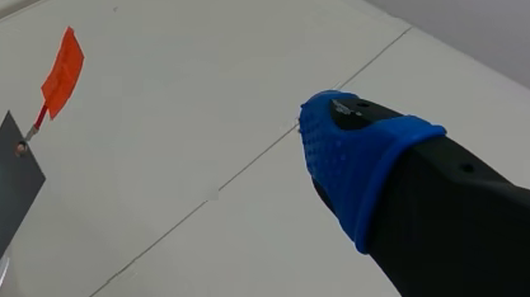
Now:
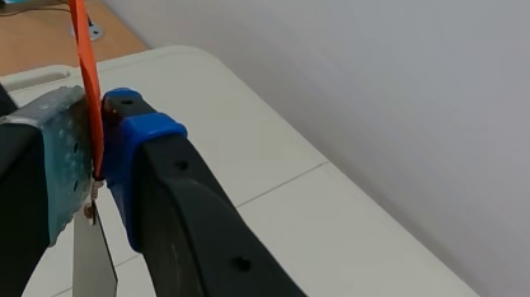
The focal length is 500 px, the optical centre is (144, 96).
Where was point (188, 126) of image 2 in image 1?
[223, 19]
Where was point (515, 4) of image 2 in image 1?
out of view
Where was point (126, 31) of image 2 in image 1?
out of view
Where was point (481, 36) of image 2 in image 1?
out of view
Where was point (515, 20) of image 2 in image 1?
out of view
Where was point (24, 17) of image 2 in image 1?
out of view
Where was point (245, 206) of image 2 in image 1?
hidden
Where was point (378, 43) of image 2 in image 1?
out of view
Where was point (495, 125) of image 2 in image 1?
out of view
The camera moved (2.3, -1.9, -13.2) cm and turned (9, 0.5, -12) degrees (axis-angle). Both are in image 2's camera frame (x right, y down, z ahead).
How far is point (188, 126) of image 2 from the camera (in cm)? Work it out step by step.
In image 1: (223, 19)
Lens distortion: small
With the camera's turn undone = (223, 19) rotated by (-9, -0.5, 12) degrees = (224, 115)
Disparity in x = 224 - 188 = 36 px
Pixels from centre = 224 - 144 = 80 px
Depth = (focal length × move right - pixels from centre × move ahead) / disparity = (500 × 2.3 - 80 × (-13.2)) / 36 = (1150 - (-1056)) / 36 = 2206 / 36 = 61.3 cm
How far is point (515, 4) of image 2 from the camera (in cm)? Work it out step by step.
In image 1: out of view, so can't triangulate
Depth by eye ≈ 51.4 cm
